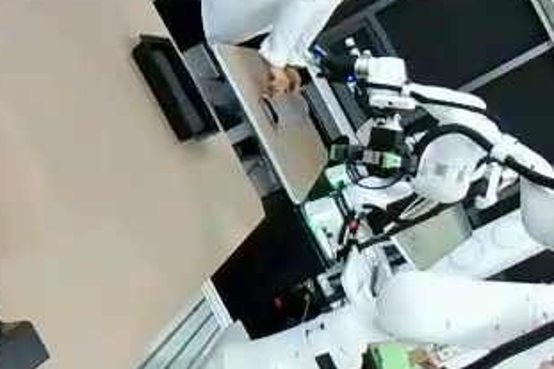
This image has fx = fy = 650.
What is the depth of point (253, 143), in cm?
220.2
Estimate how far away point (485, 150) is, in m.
1.097
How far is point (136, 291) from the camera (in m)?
0.661
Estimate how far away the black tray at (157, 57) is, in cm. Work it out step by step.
True span ≈ 18.7 cm
Opposite edges: (145, 36), (201, 137)
Span in the image = √((201 - 145)² + (137 - 36)²) = 115 px
Depth = focal length · true span / span in the image = 650 · 18.7 / 115 = 105.7 cm
